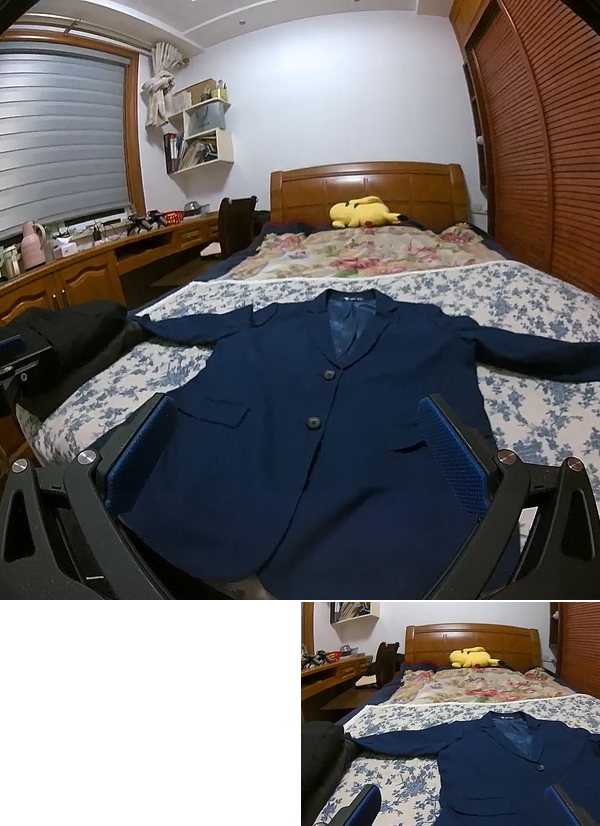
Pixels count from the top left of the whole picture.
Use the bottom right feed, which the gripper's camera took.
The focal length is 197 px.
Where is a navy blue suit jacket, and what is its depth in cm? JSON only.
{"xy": [498, 804], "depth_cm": 33.1}
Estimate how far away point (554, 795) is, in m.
0.096
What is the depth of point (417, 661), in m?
1.860
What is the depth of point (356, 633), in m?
1.816
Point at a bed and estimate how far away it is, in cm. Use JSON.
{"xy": [403, 779], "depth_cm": 41.9}
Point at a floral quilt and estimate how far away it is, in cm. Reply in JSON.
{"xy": [483, 684], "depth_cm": 138.1}
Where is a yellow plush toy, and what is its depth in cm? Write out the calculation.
Position in the image: (473, 657)
Endpoints: (448, 658), (491, 656)
Span in the image = √((491 - 448)² + (658 - 656)²) = 43 px
Real span ≈ 39.6 cm
Distance = focal length · real span / span in the image = 197 · 39.6 / 43 = 181.4 cm
